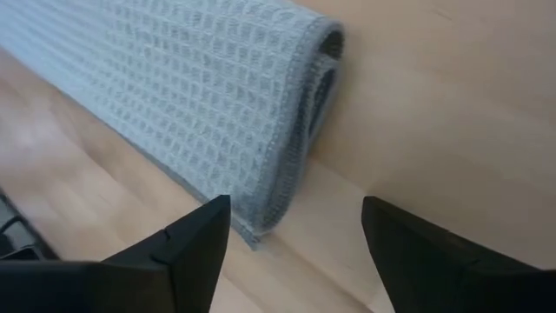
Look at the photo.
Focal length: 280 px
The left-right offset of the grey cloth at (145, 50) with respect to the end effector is 7.4 cm to the left.
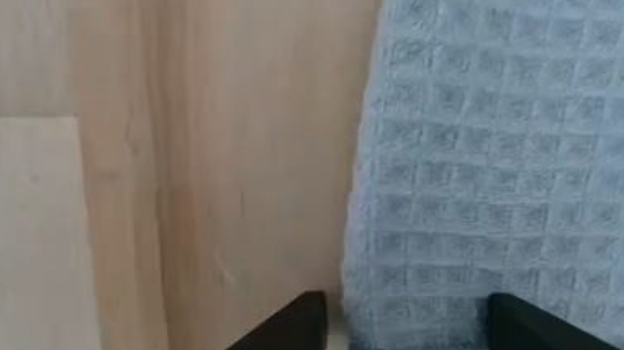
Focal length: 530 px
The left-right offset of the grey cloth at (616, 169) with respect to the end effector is 4.0 cm to the right.
